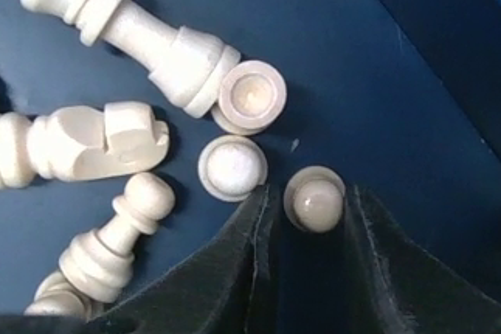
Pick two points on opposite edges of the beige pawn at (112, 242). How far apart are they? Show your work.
Real span ≈ 2.9 cm
Opposite edges: (79, 291), (157, 178)
Apparent span = √((157 − 79)² + (291 − 178)²) = 137 px
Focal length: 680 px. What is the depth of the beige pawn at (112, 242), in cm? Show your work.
Depth = focal length × real span ÷ apparent span = 680 × 2.9 ÷ 137 = 14.4 cm
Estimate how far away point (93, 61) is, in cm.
15.8
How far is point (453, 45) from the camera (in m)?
0.147
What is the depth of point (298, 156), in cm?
16.5
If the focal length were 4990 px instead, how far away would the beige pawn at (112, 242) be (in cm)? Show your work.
Depth = focal length × real span ÷ apparent span = 4990 × 2.9 ÷ 137 = 105.6 cm
